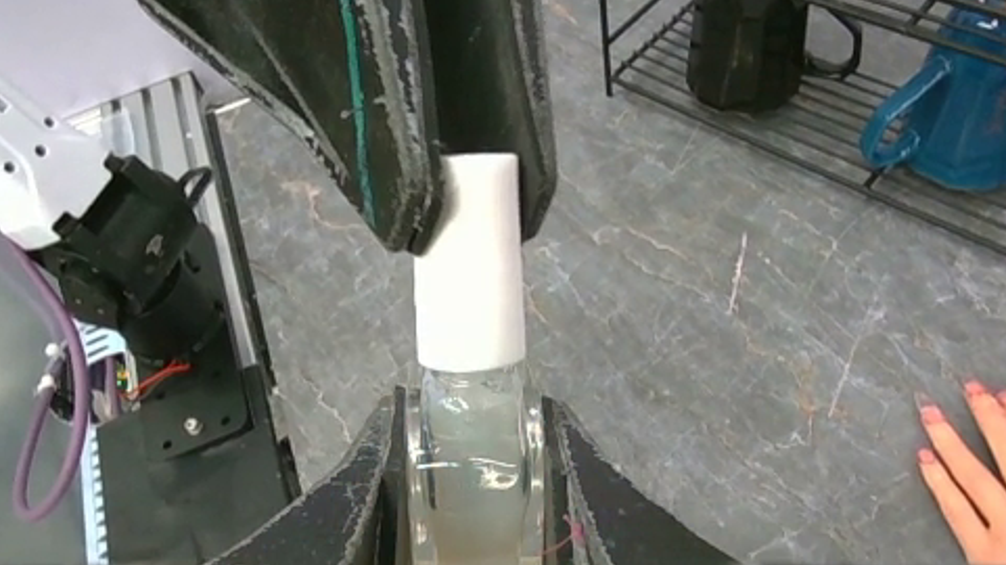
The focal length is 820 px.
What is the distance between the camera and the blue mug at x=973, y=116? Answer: around 49.0 cm
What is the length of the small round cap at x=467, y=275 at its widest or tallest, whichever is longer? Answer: around 3.1 cm
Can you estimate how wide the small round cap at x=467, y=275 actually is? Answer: around 1.5 cm
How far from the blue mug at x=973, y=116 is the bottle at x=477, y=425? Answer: around 49.0 cm
